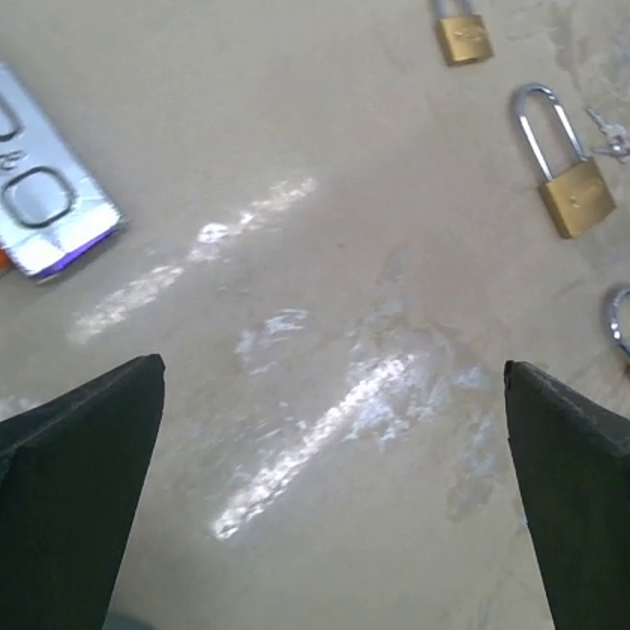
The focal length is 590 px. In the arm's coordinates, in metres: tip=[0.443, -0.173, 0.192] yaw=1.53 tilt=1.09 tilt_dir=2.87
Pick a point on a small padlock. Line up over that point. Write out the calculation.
Small padlock: at (462, 33)
Going straight down, the gripper lands at: (203, 381)
Offset right in the image ≈ 0.160 m
Offset up in the image ≈ 0.240 m
Image right, in the arm's axes = (cos(yaw), sin(yaw)) = (cos(1.53), sin(1.53)) = (0.041, 0.999)
Image up, in the arm's axes = (-sin(yaw), cos(yaw)) = (-0.999, 0.041)
Move = offset right · image right + offset up · image up = 0.160 · (0.041, 0.999) + 0.240 · (-0.999, 0.041) = (-0.233, 0.170) m
Target = tip + move = (0.443, -0.173) + (-0.233, 0.170) = (0.210, -0.003) m
Length of the move = √((-0.233)² + 0.170²) = 0.288 m
Lined up before moving (within 0.02 m)? 0.288 ≥ 0.02, so no
